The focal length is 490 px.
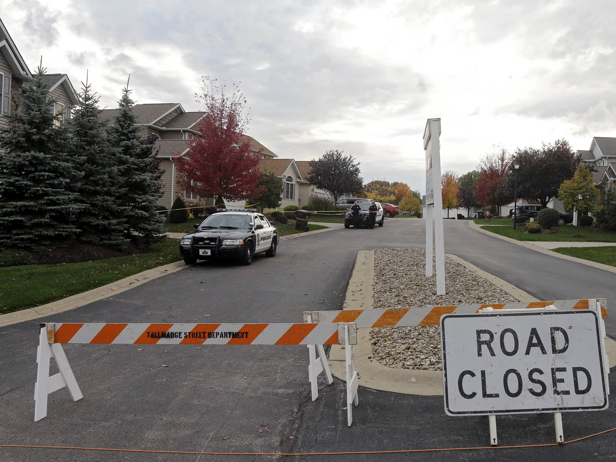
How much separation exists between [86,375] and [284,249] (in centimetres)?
1290

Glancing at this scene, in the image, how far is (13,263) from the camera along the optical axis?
11.6 m

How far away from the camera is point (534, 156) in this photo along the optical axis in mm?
39875

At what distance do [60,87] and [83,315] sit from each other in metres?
21.6

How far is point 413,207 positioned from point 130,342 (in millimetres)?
74643

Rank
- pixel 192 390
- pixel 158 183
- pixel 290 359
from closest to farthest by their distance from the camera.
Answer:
pixel 192 390 → pixel 290 359 → pixel 158 183

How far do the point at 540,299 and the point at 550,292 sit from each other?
122 cm

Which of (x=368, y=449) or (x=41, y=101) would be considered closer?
(x=368, y=449)

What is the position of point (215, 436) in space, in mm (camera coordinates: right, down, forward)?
(-712, 1576, 3795)

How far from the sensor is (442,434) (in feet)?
12.4

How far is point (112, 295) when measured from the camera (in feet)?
30.9

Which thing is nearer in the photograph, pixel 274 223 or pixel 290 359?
pixel 290 359

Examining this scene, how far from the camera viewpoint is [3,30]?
19.5 metres

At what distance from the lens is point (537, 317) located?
12.3 feet

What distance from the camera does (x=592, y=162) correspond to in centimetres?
5547

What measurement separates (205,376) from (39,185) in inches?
392

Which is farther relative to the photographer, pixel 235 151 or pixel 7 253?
pixel 235 151

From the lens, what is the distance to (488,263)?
14938 mm

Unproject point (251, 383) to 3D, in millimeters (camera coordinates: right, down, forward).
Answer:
(-575, 1537, 4988)

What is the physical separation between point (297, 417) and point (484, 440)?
1481 millimetres

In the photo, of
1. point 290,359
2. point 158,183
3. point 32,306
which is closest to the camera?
point 290,359

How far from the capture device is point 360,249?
721 inches

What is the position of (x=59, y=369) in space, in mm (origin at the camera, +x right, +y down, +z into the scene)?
(-2231, 1241, 4438)
